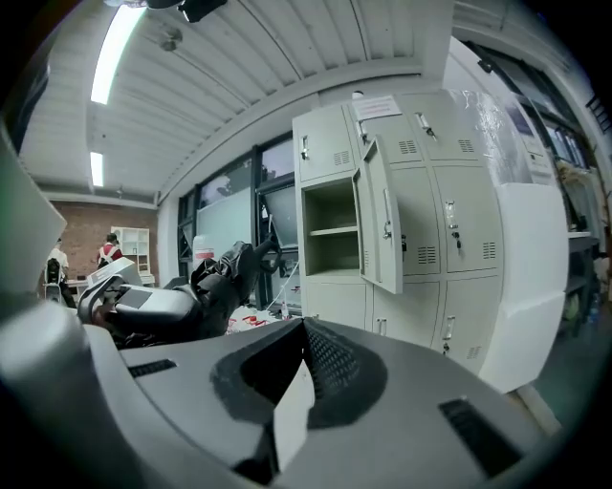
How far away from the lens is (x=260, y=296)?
5.316ft

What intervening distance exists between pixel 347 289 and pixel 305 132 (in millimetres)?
803

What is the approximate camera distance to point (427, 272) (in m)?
0.430

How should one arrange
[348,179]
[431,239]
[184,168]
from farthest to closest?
[184,168] > [348,179] > [431,239]

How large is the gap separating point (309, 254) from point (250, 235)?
127.3 cm

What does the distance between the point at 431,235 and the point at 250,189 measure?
6.325 feet

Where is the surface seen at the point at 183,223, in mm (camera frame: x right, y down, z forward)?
(-2784, -498, 2672)

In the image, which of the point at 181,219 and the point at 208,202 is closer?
the point at 208,202

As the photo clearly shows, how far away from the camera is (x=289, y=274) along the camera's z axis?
1690 mm

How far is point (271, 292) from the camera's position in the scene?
5.763 ft

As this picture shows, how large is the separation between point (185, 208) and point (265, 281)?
9.640ft

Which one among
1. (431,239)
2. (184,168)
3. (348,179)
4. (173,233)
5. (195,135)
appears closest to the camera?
(431,239)

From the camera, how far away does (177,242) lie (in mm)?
2796

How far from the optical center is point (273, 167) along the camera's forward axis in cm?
170.1

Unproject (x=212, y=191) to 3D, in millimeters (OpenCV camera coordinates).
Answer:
(-1686, -968, 2258)

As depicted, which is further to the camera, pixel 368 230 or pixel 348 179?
pixel 348 179

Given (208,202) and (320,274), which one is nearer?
(320,274)

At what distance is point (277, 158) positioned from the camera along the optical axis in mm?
1679

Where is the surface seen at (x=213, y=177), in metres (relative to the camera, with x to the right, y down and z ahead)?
(-1.704, -1.253, 2.257)

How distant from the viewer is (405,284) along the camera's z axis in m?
0.463

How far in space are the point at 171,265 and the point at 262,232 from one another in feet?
9.324

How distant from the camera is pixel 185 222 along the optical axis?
2.597 m

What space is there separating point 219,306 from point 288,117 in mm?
2047
